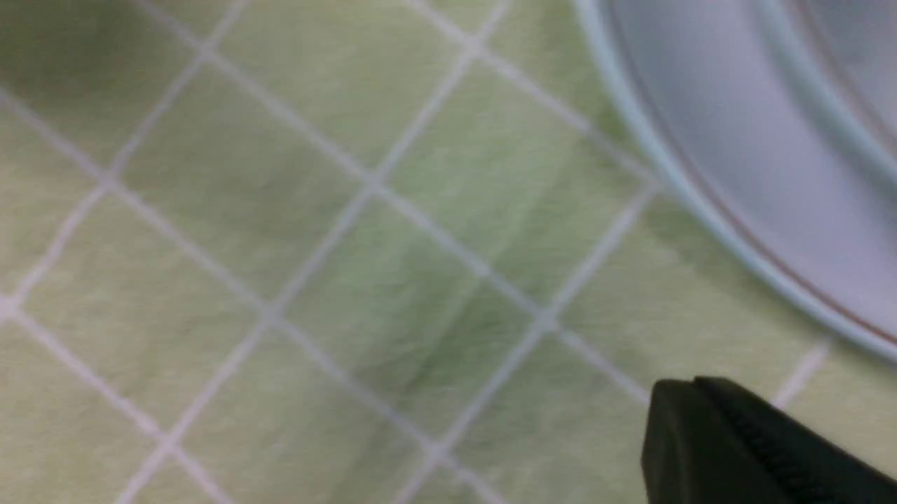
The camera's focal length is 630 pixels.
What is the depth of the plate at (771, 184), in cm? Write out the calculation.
Real size ≈ 2.8 cm
Edge pixels: (693, 210), (814, 122)
Size in pixels = √((814 - 693)² + (210 - 122)²) = 150 px
Depth = focal length × real size / size in pixels = 630 × 2.8 / 150 = 11.8 cm
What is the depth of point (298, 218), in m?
0.125
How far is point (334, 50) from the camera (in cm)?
12.8
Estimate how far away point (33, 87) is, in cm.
13.0
